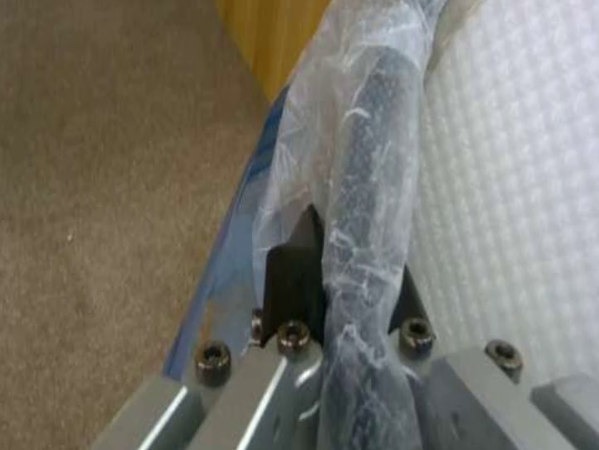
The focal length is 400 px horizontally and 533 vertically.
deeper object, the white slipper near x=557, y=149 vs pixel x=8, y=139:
pixel x=8, y=139
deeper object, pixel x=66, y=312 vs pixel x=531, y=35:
pixel x=66, y=312
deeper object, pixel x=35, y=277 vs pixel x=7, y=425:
pixel x=35, y=277
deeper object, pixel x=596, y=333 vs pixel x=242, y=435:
pixel x=596, y=333
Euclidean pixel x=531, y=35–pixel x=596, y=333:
9 centimeters
